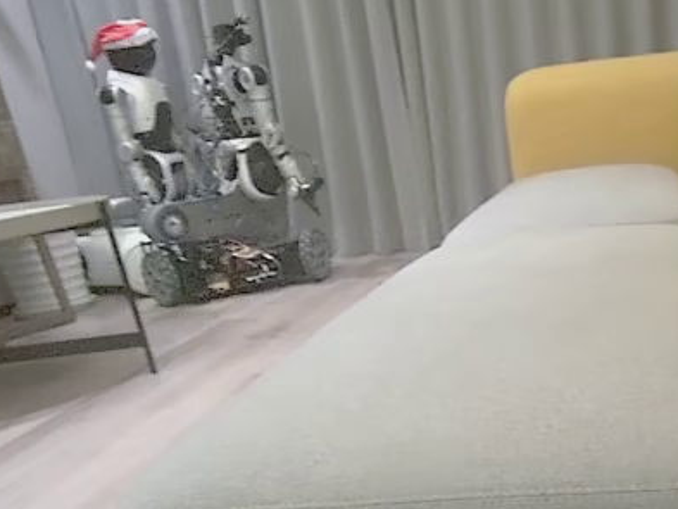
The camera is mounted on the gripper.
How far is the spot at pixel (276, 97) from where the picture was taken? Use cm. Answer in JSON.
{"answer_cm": 406.9}
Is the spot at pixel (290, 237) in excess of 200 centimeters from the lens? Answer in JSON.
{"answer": true}
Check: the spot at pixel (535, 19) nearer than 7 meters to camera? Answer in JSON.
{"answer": true}
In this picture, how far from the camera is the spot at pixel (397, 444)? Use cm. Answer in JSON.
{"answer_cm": 67.1}
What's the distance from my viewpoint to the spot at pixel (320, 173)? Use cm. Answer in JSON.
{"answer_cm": 371.5}
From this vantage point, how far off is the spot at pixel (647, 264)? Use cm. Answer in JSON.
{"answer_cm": 116.0}
